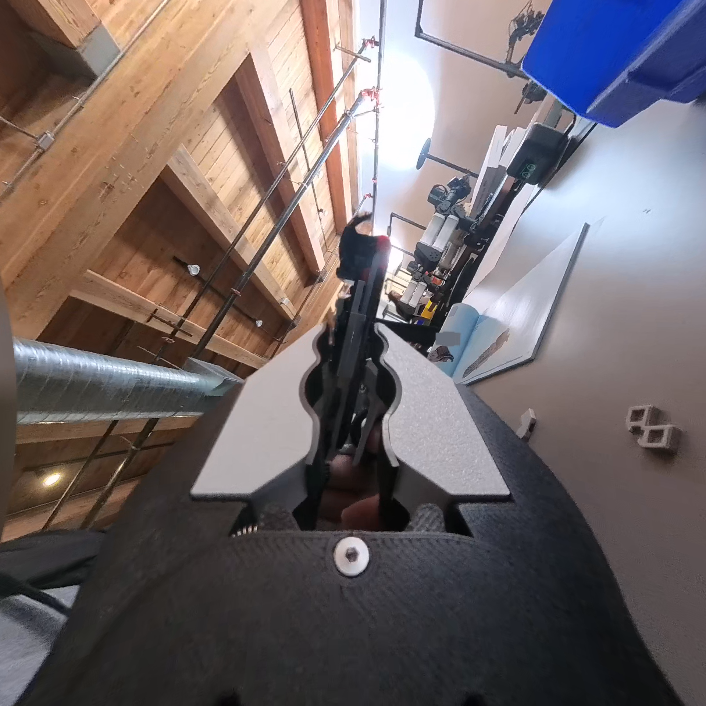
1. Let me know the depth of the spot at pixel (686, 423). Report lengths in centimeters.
I'd estimate 9.0 cm.
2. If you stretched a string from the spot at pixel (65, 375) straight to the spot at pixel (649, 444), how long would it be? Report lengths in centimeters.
About 238.4 cm.
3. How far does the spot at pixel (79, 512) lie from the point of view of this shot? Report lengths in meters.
Roughly 3.297 m.
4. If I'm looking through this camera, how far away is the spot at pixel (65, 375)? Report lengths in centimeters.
Maybe 170.8 cm.
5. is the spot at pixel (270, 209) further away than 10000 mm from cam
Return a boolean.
false
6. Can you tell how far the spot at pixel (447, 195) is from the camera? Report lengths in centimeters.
I'd estimate 138.9 cm.
